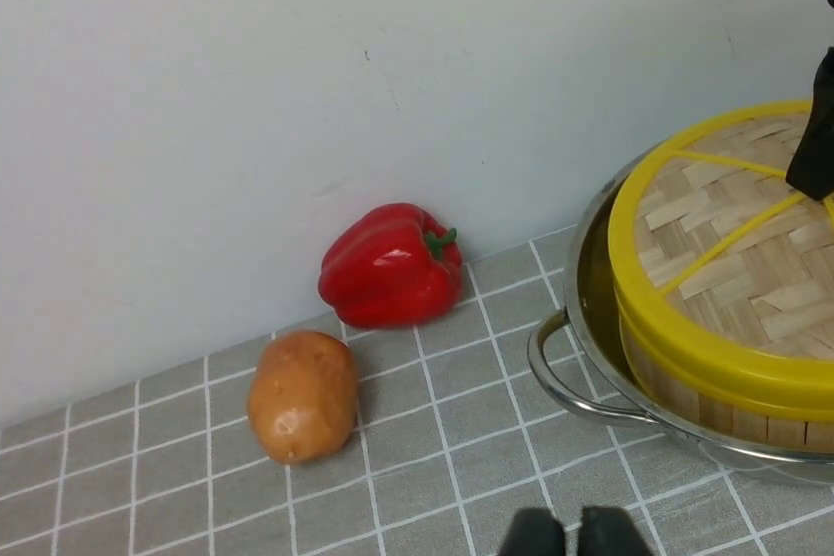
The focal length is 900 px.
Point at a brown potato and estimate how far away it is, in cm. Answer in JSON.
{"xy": [303, 393], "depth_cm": 51.1}
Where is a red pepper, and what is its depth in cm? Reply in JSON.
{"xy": [392, 261], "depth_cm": 55.6}
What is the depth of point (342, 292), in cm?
57.3
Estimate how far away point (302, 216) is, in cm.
57.4
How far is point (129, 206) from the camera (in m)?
0.533
